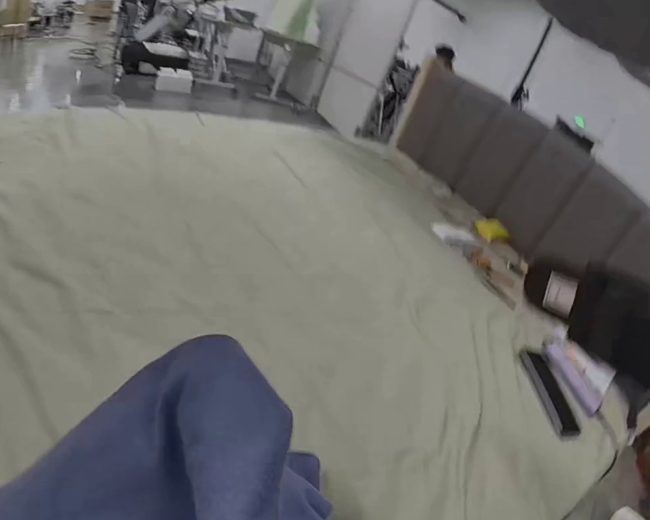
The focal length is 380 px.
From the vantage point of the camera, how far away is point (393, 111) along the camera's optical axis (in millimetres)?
4061

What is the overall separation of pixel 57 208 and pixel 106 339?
0.261 metres

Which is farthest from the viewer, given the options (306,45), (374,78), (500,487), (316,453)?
(306,45)

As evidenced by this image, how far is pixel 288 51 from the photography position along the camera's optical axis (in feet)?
12.570

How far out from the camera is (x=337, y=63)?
3.305 m

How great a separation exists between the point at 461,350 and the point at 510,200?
66.2 centimetres

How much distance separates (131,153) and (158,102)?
250.5cm

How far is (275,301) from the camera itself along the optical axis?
43.7cm

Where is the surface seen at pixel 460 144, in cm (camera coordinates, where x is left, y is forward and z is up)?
(-42.9, 114.6, 37.2)

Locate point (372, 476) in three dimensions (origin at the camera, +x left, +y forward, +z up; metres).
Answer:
(-0.051, 0.300, -0.186)

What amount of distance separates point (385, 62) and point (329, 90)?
2.733 feet

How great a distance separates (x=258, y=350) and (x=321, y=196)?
443mm

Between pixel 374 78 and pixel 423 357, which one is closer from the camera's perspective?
pixel 423 357

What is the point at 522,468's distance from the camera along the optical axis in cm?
38.9

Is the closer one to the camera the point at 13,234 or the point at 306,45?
the point at 13,234

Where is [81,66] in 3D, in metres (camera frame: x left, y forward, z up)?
(2.485, 3.412, 2.396)

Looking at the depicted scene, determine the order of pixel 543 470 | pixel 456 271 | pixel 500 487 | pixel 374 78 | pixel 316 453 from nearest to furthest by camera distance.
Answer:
pixel 316 453 → pixel 500 487 → pixel 543 470 → pixel 456 271 → pixel 374 78

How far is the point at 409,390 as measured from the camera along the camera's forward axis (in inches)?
16.10

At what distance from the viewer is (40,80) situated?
2744 millimetres

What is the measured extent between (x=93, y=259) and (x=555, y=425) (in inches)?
26.37

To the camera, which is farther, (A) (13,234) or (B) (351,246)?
(B) (351,246)

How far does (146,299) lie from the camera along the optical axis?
36.0 centimetres

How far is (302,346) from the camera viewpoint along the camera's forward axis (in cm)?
39.4
